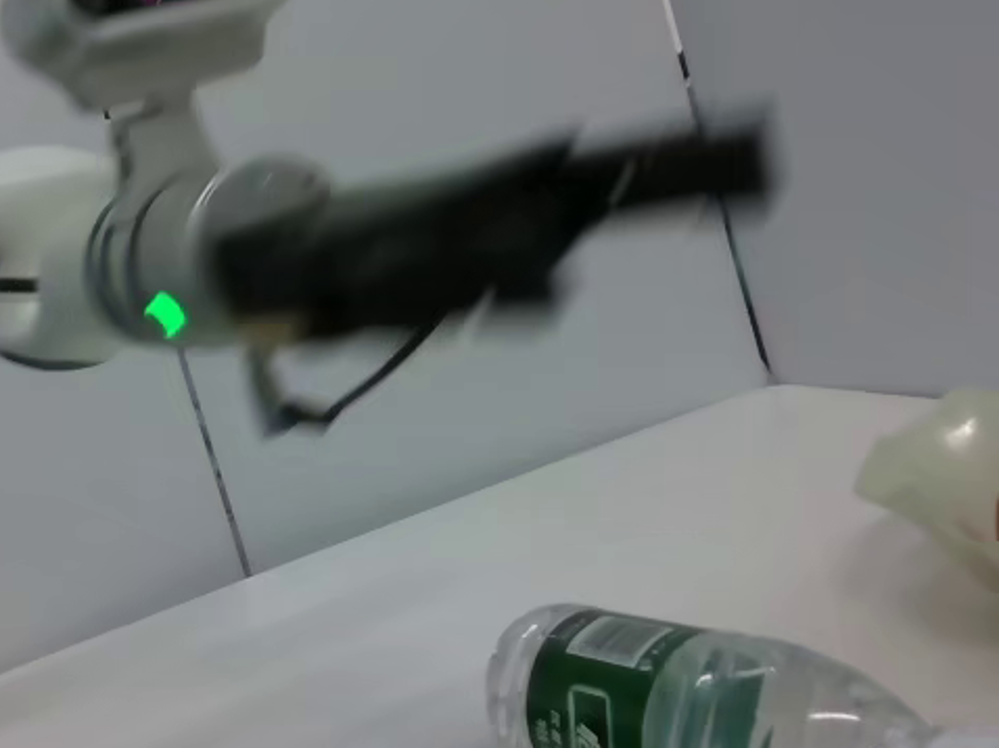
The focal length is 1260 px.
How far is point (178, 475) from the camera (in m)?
0.839
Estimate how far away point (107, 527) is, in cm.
82.7
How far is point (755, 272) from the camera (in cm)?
90.8
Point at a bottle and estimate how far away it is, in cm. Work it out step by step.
Pixel: (607, 703)
Endpoints: (488, 697), (895, 697)
Apparent size = 895 − 488 = 407 px
Actual size ≈ 12.9 cm
Distance = focal length × actual size ÷ apparent size = 1260 × 12.9 ÷ 407 = 39.9 cm
